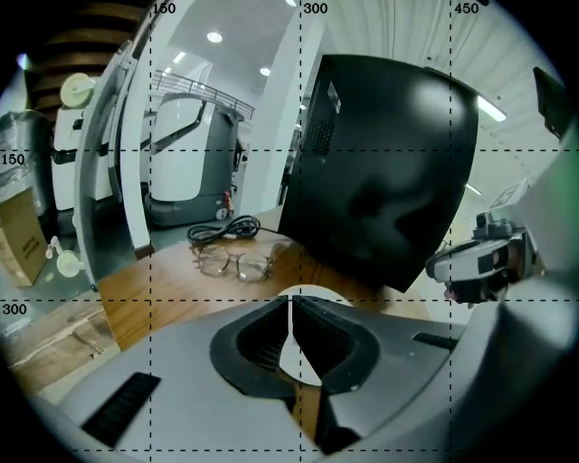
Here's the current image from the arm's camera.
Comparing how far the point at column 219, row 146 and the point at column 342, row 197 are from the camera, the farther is the point at column 219, row 146.
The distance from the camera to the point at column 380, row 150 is 285 millimeters.
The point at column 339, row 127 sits 314 millimeters from the camera.
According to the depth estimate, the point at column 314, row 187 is 405 millimeters from the camera.
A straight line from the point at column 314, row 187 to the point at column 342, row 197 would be 90 millimeters long.
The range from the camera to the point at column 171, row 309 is 225 millimeters.
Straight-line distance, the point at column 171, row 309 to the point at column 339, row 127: 621 millimeters.
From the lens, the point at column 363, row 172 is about 325 millimeters away.
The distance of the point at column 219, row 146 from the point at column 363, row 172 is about 1535 millimeters.
